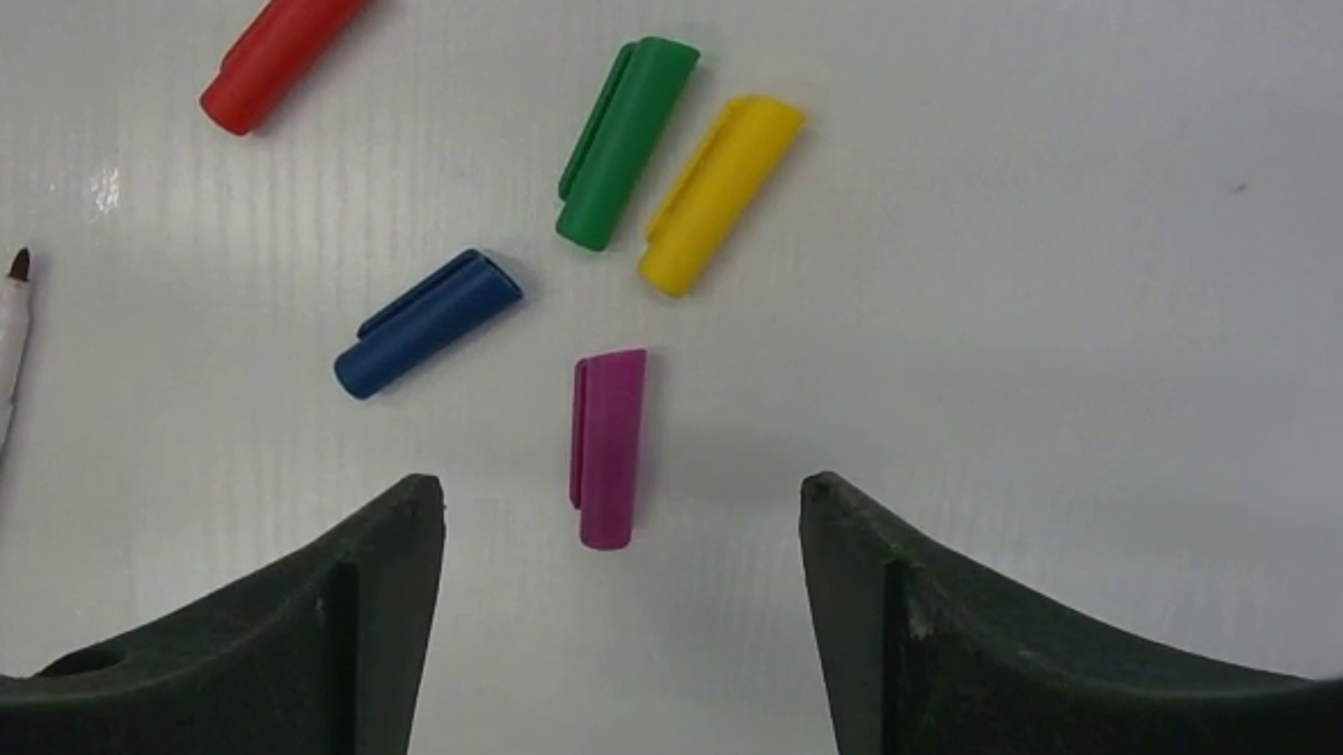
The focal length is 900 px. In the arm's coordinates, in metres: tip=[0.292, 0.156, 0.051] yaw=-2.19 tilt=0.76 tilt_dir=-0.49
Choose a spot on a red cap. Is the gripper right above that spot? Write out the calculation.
Red cap: pixel (287, 40)
Spot straight below the gripper: (641, 453)
Gap right in the image ≈ -0.067 m
Gap up in the image ≈ 0.082 m
Image right, in the arm's axes = (cos(yaw), sin(yaw)) = (cos(-2.19), sin(-2.19)) = (-0.580, -0.814)
Image up, in the arm's axes = (-sin(yaw), cos(yaw)) = (0.814, -0.580)
Move = gap right * image right + gap up * image up = -0.067 * (-0.580, -0.814) + 0.082 * (0.814, -0.580) = (0.106, 0.007) m
New position = tip + move = (0.292, 0.156) + (0.106, 0.007) = (0.398, 0.163) m
Length of the move = sqrt(0.106^2 + 0.007^2) = 0.106 m
Lined up (within 0.02 m)? 0.106 >= 0.02, so no
